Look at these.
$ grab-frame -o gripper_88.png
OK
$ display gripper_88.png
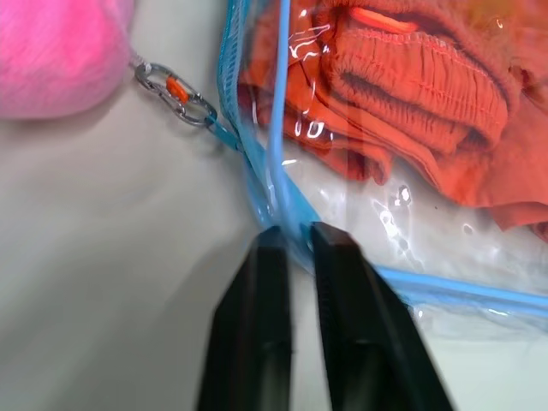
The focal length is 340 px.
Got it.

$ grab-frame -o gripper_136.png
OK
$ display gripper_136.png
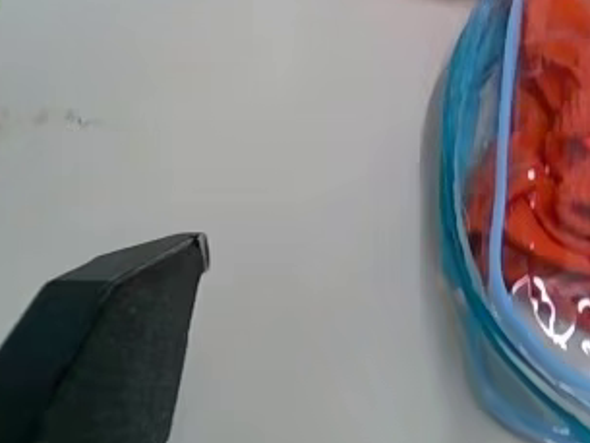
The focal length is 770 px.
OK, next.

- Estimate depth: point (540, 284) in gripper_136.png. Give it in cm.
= 21.4
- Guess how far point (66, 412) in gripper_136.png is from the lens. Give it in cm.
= 6.6
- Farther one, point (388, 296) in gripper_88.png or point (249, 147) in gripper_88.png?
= point (249, 147) in gripper_88.png
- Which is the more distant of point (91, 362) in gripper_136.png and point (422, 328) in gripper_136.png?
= point (422, 328) in gripper_136.png
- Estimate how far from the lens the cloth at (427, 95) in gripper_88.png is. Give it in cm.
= 12.4
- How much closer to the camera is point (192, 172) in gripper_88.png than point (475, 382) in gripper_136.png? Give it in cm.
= 8.8
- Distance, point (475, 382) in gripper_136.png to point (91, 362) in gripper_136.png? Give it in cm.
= 16.3
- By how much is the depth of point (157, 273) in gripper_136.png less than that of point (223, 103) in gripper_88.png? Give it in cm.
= 3.0
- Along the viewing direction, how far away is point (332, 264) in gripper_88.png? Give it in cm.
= 7.4
